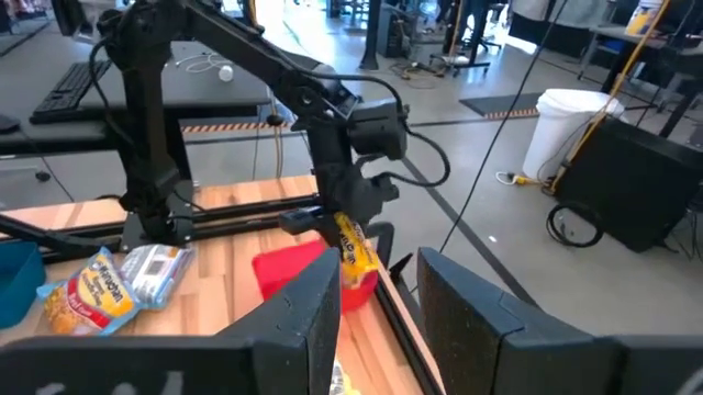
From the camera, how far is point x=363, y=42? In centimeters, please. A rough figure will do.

537 centimeters.

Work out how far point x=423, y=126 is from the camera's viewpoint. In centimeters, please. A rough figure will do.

328 centimeters.

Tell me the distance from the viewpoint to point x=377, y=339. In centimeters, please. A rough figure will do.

56 centimeters.

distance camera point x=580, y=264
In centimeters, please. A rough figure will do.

195 centimeters.

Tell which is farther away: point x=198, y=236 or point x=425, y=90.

Point x=425, y=90.

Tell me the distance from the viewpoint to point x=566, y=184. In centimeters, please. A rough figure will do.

228 centimeters.

